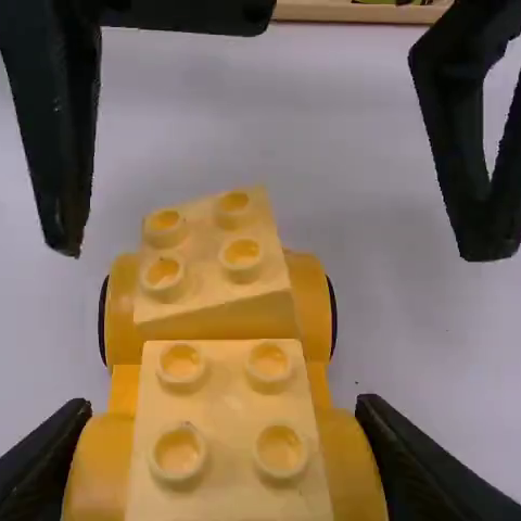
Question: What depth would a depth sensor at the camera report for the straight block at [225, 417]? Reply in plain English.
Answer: From the lens, the straight block at [225, 417] is about 0.073 meters away.

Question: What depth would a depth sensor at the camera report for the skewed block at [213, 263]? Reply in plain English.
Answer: From the lens, the skewed block at [213, 263] is about 0.090 meters away.

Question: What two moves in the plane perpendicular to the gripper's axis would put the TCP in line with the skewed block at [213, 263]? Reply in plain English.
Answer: In the end effector's frame, pointing the fingers straight at the skewed block at [213, 263] calls for a shift of 0.003 meters left and 0.034 meters up.

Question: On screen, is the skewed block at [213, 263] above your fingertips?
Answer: Yes.

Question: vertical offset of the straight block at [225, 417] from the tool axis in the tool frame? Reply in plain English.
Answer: In the gripper frame, the vertical correction needed to align with the straight block at [225, 417] is 0.018 meters up.

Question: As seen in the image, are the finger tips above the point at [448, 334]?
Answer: No.

